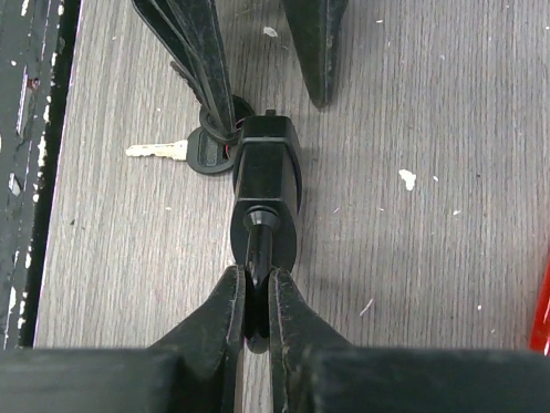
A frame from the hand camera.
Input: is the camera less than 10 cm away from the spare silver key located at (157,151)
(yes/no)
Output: No.
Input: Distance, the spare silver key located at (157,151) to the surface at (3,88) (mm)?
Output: 109 mm.
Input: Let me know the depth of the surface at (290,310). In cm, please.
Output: 10.1 cm.
